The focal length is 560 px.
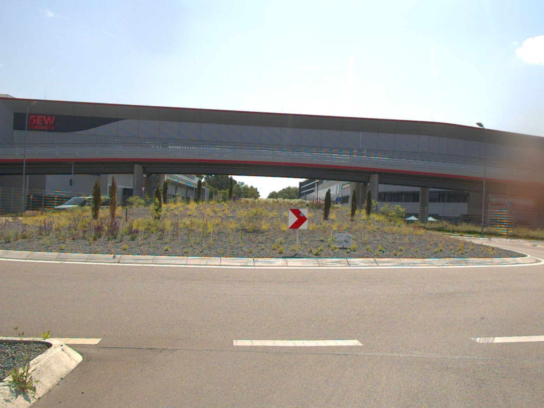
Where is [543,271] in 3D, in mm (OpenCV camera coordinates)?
(7223, 1713, 14769)

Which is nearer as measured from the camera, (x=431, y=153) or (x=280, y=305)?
(x=280, y=305)

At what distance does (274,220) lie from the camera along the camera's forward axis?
2211cm

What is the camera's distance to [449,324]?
24.5ft

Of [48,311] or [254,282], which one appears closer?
[48,311]

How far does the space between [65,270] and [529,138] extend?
76.6 meters

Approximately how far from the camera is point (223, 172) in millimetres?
60417

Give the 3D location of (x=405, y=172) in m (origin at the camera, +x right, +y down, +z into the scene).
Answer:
(13.86, -3.14, 58.18)

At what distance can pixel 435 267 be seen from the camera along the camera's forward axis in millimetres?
14152

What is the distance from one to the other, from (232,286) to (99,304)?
2551 mm

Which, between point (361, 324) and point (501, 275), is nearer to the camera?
point (361, 324)

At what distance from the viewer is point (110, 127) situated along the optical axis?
70371 mm

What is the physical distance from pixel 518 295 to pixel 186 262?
23.5ft

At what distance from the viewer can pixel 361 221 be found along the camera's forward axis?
79.2ft

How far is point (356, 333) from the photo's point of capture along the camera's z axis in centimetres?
682

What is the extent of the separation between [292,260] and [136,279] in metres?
4.49

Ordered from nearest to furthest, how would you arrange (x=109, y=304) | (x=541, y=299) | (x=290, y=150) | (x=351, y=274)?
1. (x=109, y=304)
2. (x=541, y=299)
3. (x=351, y=274)
4. (x=290, y=150)

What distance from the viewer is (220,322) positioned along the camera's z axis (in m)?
7.25

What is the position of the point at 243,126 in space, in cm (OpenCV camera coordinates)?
(-355, -926, 7056)

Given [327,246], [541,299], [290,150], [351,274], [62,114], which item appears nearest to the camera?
[541,299]

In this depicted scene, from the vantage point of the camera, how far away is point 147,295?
8930 millimetres

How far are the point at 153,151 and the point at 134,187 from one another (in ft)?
13.1

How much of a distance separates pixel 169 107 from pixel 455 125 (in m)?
35.8
